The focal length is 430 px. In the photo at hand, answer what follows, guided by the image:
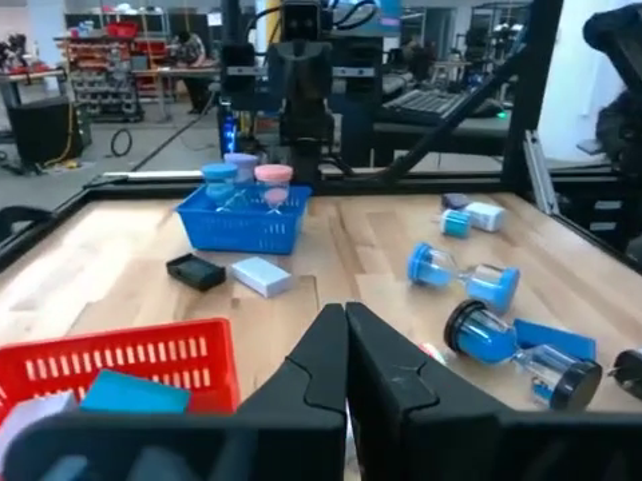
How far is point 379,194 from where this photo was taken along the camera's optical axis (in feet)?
2.453

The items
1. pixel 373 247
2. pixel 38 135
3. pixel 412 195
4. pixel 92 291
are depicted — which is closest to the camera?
pixel 92 291

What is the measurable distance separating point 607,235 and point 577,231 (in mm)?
252

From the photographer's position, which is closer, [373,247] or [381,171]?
[373,247]

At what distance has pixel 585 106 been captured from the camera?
11.515 feet

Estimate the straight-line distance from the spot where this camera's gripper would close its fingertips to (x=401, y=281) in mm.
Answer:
374

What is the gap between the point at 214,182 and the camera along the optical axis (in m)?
0.519

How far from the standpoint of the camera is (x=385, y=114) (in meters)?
1.018

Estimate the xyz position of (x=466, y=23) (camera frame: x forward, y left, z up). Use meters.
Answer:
(4.312, -1.426, 2.144)

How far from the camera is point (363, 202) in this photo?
28.06 inches

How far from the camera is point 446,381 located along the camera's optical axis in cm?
6.7

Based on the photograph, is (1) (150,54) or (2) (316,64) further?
(1) (150,54)

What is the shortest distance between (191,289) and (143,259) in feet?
0.337

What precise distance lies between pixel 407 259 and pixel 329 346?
45.4 cm

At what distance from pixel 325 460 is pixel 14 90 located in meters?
4.855

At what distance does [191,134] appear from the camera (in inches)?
195.59

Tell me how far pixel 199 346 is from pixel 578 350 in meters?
0.288

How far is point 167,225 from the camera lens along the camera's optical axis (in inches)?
24.12

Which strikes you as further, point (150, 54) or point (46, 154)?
point (150, 54)

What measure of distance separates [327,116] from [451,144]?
409mm

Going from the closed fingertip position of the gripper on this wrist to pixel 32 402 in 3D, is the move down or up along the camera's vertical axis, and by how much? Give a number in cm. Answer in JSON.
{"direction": "down", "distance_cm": 8.1}

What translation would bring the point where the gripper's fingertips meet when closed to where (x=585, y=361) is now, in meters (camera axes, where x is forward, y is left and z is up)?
(0.179, -0.168, -0.060)

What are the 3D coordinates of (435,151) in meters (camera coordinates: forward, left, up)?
(0.991, -0.258, 0.201)

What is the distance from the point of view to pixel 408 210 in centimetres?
67.4

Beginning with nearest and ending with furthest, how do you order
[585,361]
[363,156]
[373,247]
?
[585,361], [373,247], [363,156]

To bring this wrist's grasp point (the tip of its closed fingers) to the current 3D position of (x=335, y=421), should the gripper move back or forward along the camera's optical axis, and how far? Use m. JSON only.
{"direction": "back", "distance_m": 0.074}

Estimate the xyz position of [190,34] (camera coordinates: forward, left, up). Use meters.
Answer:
(4.690, 1.434, 2.268)
